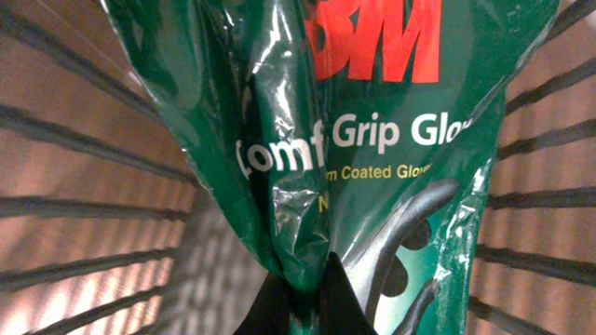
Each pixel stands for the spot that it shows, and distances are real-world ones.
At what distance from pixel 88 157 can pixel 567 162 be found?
0.943 feet

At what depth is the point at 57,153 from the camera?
0.171 m

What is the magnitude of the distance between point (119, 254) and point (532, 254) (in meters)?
0.273

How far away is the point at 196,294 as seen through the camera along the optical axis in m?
0.296

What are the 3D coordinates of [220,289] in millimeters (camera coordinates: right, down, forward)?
(-77, 120, 297)

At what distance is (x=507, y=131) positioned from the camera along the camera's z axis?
21.6cm

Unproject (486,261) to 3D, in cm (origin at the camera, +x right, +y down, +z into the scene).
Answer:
(12.4, 6.2, 19.8)

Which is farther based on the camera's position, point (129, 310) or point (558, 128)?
point (129, 310)

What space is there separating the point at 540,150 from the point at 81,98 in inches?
10.93

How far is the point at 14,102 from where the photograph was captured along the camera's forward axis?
137 millimetres

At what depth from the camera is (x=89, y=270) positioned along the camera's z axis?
0.199 metres

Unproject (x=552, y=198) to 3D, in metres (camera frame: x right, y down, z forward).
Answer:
(0.147, 0.018, 0.173)

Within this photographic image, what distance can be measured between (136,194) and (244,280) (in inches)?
5.28

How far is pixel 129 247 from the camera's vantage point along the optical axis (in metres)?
0.233

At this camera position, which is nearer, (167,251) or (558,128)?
(558,128)

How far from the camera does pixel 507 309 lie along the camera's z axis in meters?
0.169

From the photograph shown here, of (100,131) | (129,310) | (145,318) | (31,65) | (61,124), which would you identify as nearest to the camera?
(31,65)

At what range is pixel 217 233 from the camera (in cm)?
30.6

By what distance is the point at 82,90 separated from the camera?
0.168 metres

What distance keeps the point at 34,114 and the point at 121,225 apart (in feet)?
0.332

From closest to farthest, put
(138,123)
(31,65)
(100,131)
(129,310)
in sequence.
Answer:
(31,65), (100,131), (138,123), (129,310)

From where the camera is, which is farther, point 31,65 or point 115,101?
point 115,101
